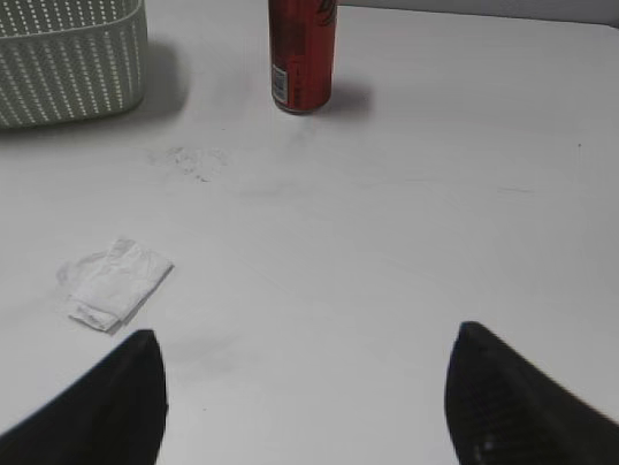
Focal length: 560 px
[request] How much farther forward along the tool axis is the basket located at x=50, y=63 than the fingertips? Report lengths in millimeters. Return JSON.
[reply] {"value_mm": 358}
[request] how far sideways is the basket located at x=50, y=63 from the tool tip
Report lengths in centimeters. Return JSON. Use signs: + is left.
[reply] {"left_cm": 18.9}
